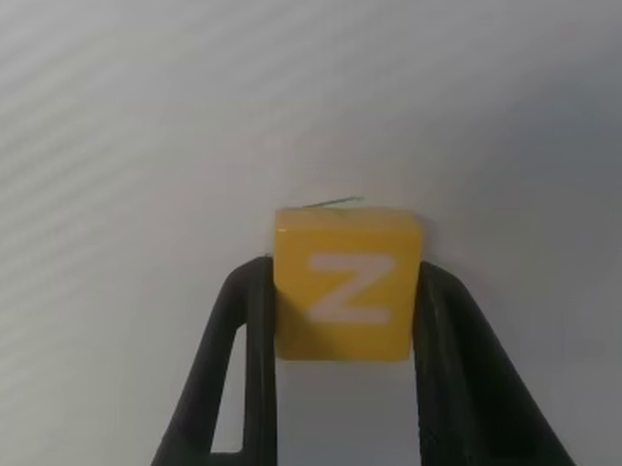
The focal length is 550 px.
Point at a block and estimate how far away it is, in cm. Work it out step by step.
Location: (349, 249)
Edge pixels: (348, 208), (348, 359)
Size in the image = 359 − 208 = 151 px
True size ≈ 3.3 cm
Distance = focal length × true size ÷ size in the image = 550 × 3.3 ÷ 151 = 12.0 cm
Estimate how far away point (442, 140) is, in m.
0.120
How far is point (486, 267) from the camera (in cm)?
13.2
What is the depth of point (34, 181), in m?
0.120
